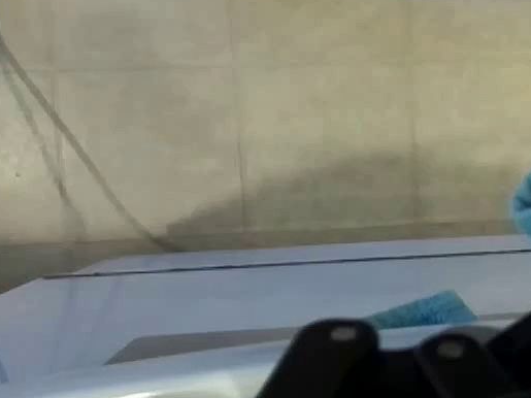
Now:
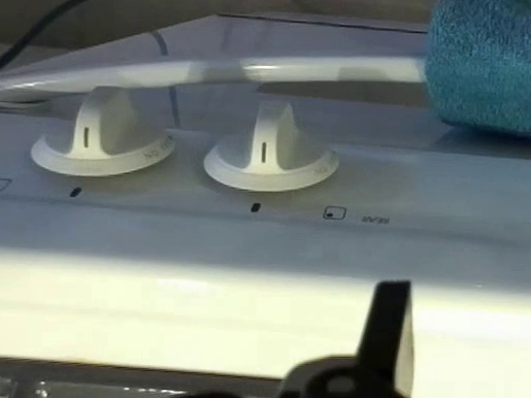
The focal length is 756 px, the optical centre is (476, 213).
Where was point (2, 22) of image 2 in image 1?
out of view
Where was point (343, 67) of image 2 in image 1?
[156, 394]
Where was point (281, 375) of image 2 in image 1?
out of view
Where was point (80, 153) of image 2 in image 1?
out of view
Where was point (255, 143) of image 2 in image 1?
out of view
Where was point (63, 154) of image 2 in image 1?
out of view
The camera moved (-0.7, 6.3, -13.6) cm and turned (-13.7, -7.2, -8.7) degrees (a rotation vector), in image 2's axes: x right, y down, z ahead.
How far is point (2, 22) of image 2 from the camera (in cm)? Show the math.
Match in image 1: out of view, so can't triangulate
Estimated depth ≈ 121.5 cm
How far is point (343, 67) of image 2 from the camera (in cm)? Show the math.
Match in image 1: (156, 394)
Lens distortion: small
With the camera's turn undone = (156, 394) rotated by (13.7, 7.2, 8.7) degrees = (259, 167)
Disparity in y = 167 - 67 = 100 px
Pixels from centre = 167 - 213 = -46 px
Depth = (focal length × move down - pixels from centre × move ahead) / disparity = (756 × 6.3 - (-46) × (-13.6)) / 100 = (4762.8 - 625.6) / 100 = 4137.2 / 100 = 41.4 cm
